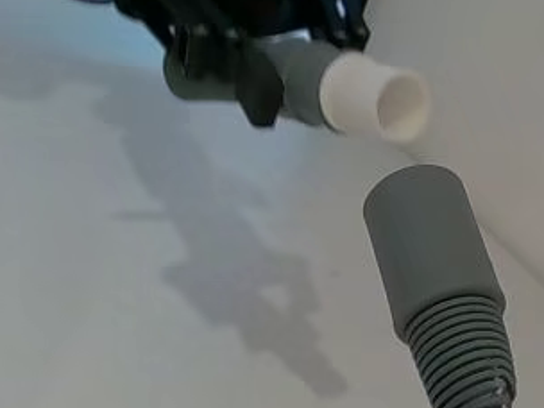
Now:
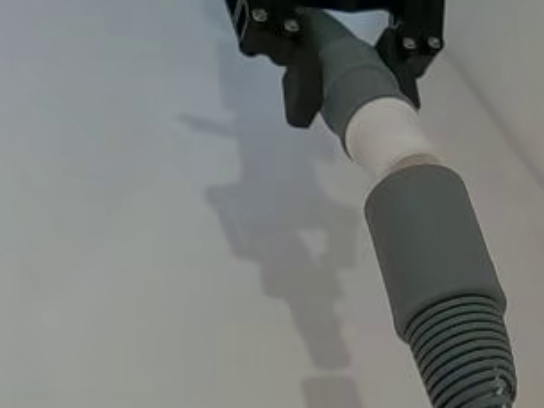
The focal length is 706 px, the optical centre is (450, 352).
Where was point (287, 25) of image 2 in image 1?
moved
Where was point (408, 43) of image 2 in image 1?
moved
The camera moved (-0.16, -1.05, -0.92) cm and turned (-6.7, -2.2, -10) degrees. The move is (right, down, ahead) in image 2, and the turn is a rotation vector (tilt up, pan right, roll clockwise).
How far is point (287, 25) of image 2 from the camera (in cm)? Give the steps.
In image 1: it moved, so can't triangulate
Estimated depth ~ 22.1 cm
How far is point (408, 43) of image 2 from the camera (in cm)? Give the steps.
In image 1: it moved, so can't triangulate
Estimated depth ~ 23.9 cm
